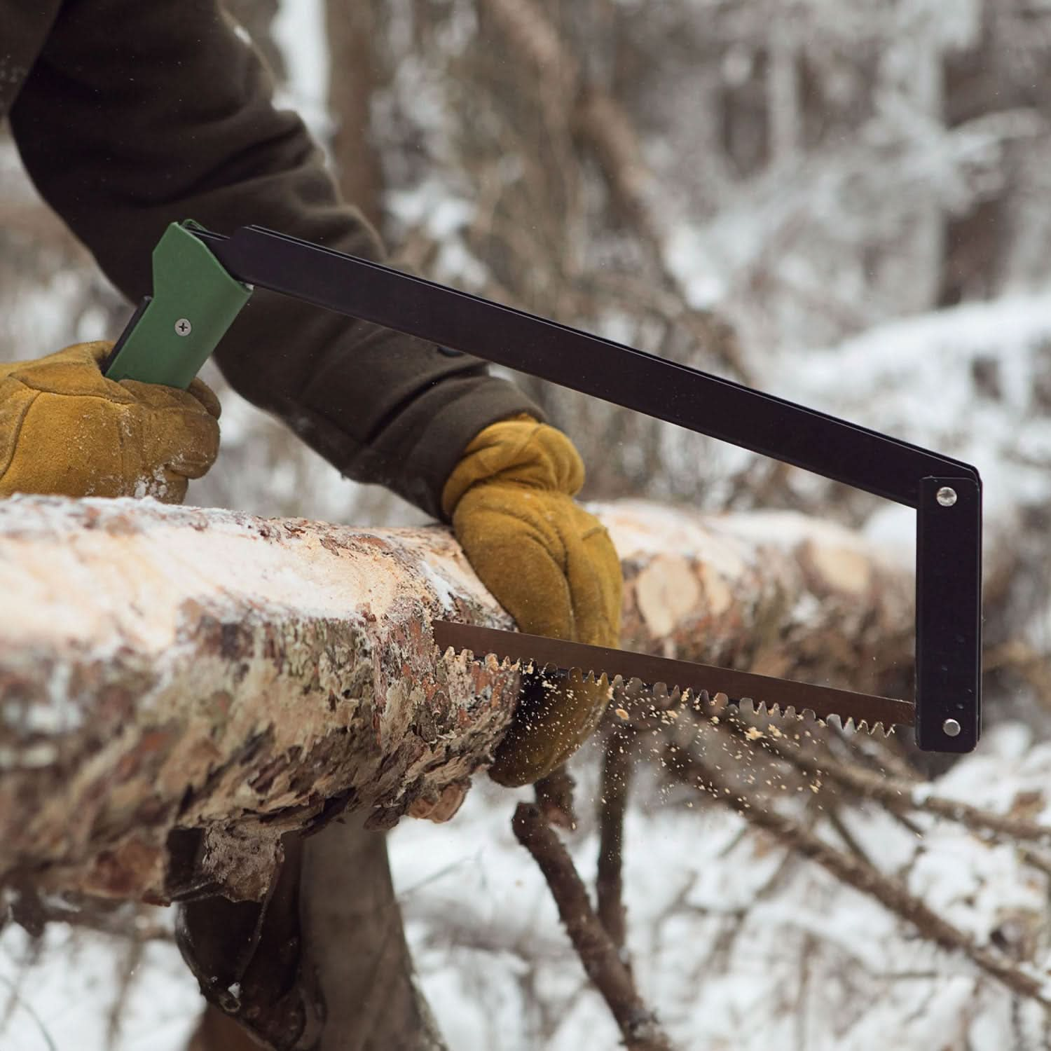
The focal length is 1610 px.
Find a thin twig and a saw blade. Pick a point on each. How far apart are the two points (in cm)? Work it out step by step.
Thin twig: at (614, 834), depth: about 112.1 cm
Saw blade: at (680, 675), depth: about 102.6 cm
Offset in the image plane: about 12.6 cm
Depth offset = 112.1 - 102.6 = 9.5 cm
Distance = sqrt(offset in the image plane^2 + depth offset^2) = sqrt(12.6^2 + 9.5^2) = 15.8 cm
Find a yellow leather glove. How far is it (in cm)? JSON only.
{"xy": [537, 577], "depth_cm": 110.4}
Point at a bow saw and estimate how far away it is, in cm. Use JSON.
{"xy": [639, 386], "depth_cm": 98.3}
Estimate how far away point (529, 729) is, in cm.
108.8
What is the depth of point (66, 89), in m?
1.235
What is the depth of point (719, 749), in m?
1.075
